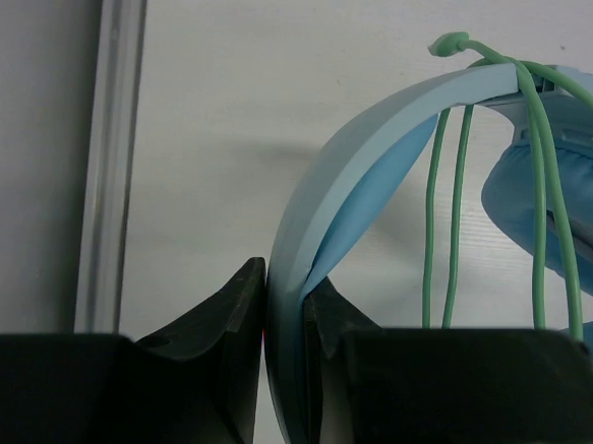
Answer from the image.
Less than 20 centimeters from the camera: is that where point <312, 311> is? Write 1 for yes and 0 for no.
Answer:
1
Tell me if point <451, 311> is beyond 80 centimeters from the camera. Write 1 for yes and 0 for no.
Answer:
0
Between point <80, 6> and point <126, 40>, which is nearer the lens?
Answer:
Of point <126, 40> and point <80, 6>, the one in front from the camera's view is point <126, 40>.
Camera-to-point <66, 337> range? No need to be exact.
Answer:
Seen from the camera, point <66, 337> lies at a depth of 3 centimeters.
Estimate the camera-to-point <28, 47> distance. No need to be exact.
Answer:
The camera sees point <28, 47> at a depth of 35 centimeters.
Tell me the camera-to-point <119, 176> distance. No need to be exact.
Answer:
The distance between the lens and point <119, 176> is 34 centimeters.
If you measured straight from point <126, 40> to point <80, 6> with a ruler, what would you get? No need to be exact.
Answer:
Measured in 3D, the distance from point <126, 40> to point <80, 6> is 11 centimeters.
